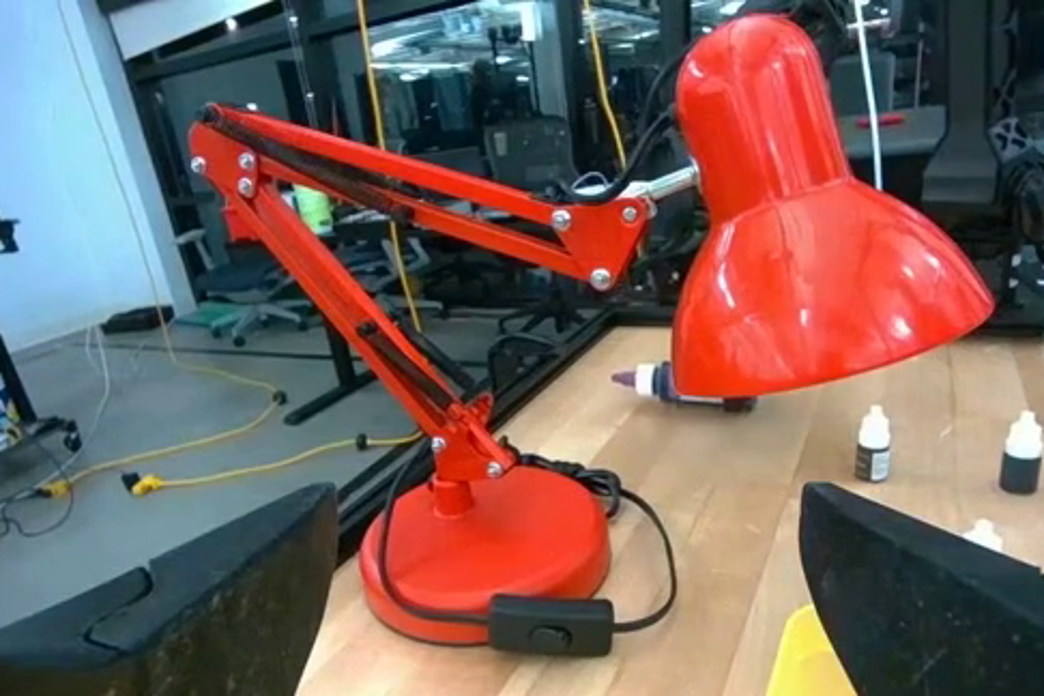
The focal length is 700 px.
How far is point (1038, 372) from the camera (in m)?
0.550
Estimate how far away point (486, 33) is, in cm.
299.3
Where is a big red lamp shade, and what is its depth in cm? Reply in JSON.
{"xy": [832, 288], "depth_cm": 23.9}
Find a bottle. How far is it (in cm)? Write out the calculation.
Pixel: (1017, 480)
Opposite edges: (1016, 493), (1028, 410)
Apparent size = √((1028 − 1016)² + (493 − 410)²) = 84 px
Actual size ≈ 4.9 cm
Distance from the camera = focal length × actual size / apparent size = 700 × 4.9 / 84 = 40.8 cm
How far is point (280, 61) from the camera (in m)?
3.004
